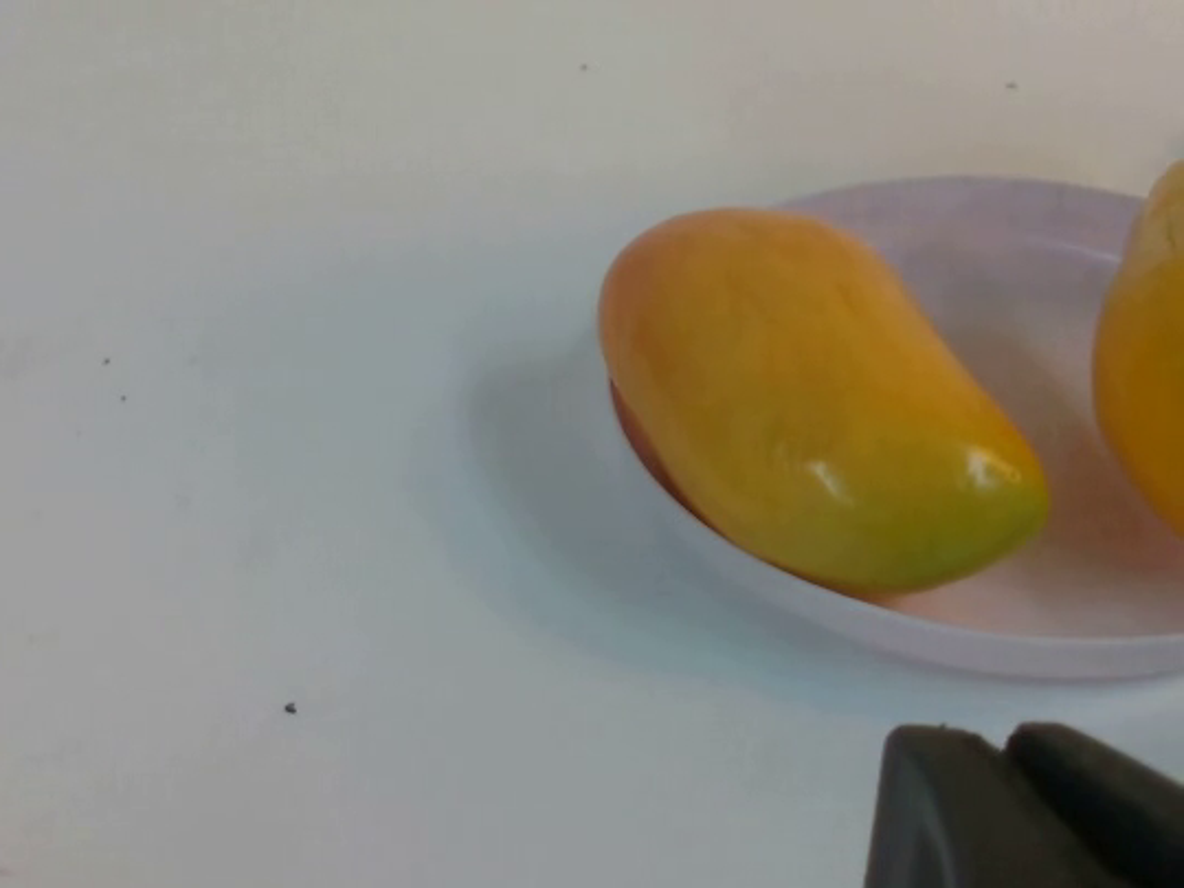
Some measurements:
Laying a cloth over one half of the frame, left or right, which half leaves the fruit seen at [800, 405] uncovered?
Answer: Left.
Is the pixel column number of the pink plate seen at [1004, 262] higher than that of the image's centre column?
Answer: Yes.
